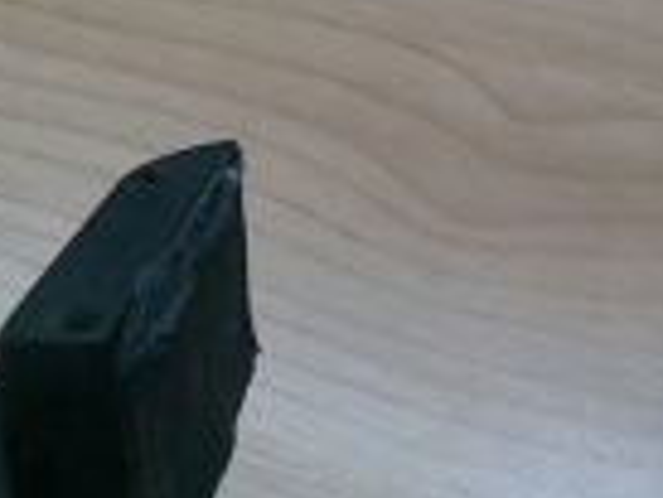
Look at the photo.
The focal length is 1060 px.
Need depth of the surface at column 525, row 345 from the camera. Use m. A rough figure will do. 0.17 metres
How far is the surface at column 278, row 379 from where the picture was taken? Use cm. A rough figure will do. 18 centimetres
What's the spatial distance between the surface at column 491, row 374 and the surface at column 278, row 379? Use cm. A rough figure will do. 3 centimetres
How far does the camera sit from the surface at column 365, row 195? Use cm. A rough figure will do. 19 centimetres
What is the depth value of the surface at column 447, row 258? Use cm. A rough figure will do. 18 centimetres
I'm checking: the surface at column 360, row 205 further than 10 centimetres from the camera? yes
